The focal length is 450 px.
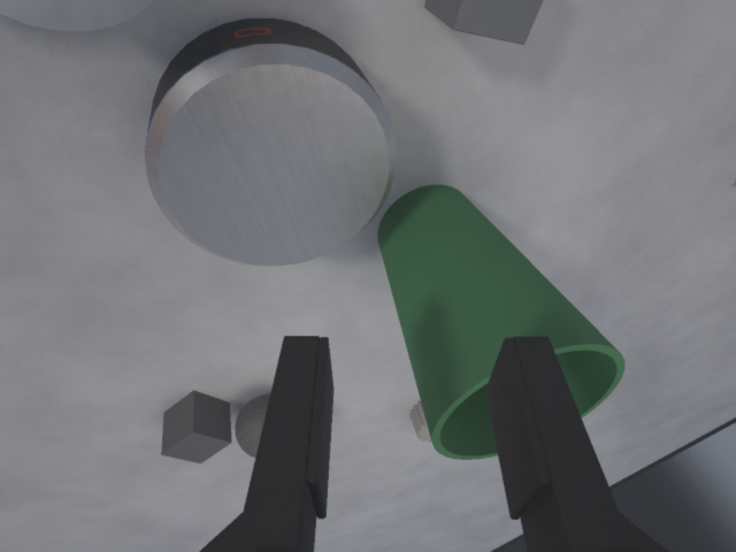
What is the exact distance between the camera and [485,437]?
0.186m

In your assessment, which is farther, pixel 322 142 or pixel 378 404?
pixel 378 404

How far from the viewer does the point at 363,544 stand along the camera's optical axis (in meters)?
0.599

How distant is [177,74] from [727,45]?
0.236 m

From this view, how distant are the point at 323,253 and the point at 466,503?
1.746ft

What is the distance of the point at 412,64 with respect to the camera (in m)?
0.174

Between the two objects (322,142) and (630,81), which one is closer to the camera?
(322,142)

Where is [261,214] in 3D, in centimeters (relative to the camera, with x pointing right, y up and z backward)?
(-3.8, 2.2, -16.1)

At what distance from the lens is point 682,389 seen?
1.659 ft

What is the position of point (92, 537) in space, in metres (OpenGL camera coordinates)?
(-0.232, -0.220, -0.379)

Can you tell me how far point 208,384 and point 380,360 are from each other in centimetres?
11.1

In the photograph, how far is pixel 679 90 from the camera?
8.49 inches

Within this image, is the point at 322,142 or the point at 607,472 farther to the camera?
the point at 607,472

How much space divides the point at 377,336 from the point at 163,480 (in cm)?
20.8

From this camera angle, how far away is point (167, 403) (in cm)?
27.9

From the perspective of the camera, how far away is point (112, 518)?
0.364 metres

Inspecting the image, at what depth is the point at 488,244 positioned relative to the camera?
0.177 metres
